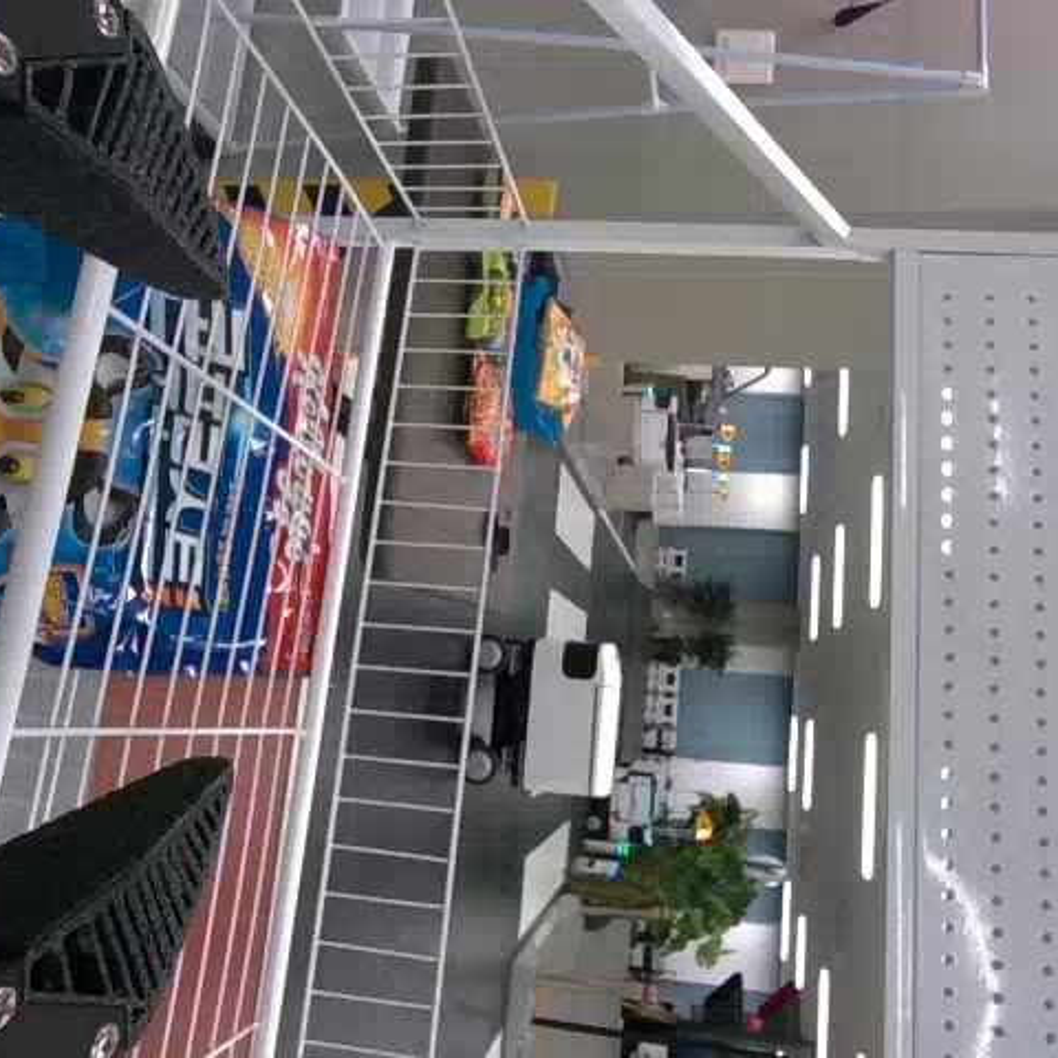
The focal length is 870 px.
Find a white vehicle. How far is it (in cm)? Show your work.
Location: (549, 717)
Endpoints: (538, 792), (552, 641)
Size in the image = √((552 - 538)² + (792 - 641)²) = 152 px
Actual size ≈ 70.0 cm
Depth = focal length × actual size / size in the image = 870 × 70.0 / 152 = 400.7 cm
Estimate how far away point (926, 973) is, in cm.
45.0
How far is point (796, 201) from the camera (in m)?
0.512
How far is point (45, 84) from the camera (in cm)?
10.2
